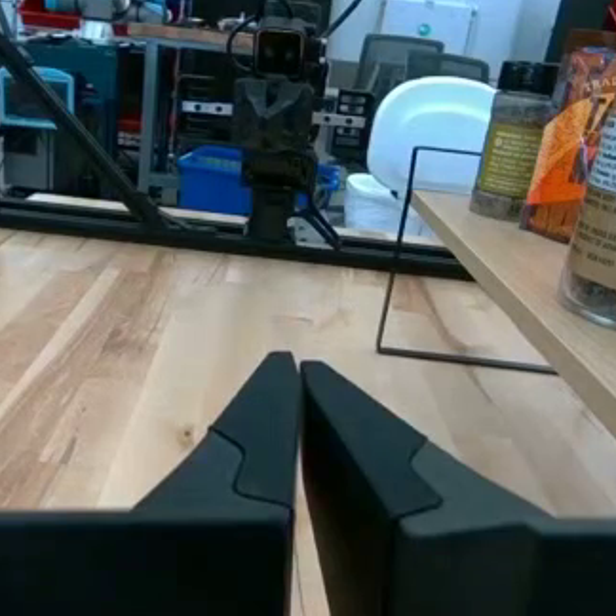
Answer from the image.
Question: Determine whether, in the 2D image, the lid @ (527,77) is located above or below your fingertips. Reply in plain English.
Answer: In the 2D image, the lid @ (527,77) is above the fingertips.

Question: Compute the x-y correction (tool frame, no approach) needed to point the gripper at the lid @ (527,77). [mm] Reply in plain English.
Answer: 180 millimeters to the right and 39 millimeters up, then it's aligned.

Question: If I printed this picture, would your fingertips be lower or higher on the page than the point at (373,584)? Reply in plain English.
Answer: The fingertips are higher in the picture.

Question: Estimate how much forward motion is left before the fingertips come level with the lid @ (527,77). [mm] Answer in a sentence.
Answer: The lid @ (527,77) is 334 millimeters ahead.

